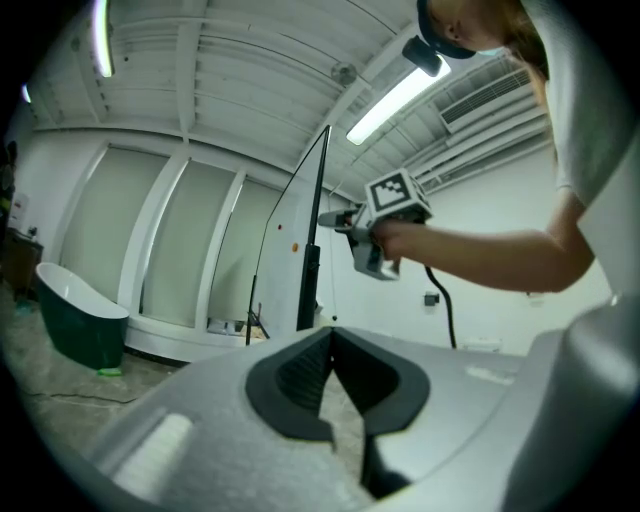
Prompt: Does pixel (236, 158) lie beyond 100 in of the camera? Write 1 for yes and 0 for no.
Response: 0

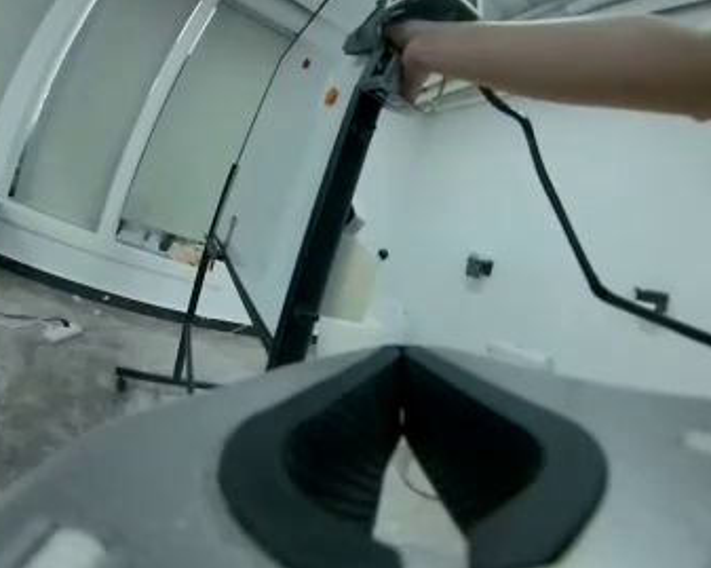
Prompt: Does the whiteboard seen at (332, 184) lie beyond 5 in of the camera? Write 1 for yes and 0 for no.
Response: 1

